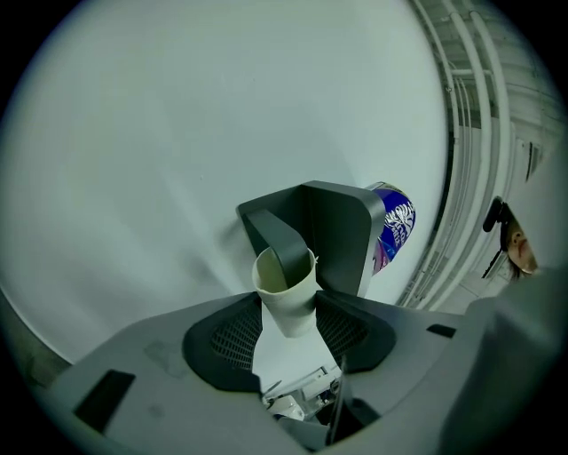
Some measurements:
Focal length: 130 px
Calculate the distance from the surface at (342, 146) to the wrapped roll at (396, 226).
That's roughly 11.5 cm.
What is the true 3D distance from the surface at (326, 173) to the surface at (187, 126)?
~15.4 cm
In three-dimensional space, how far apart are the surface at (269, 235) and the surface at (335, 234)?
That's roughly 7.5 cm.
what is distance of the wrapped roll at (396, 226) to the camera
It's 11.8 cm away.
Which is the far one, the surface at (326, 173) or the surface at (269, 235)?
The surface at (326, 173) is more distant.
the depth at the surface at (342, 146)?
It's about 14.8 cm away.
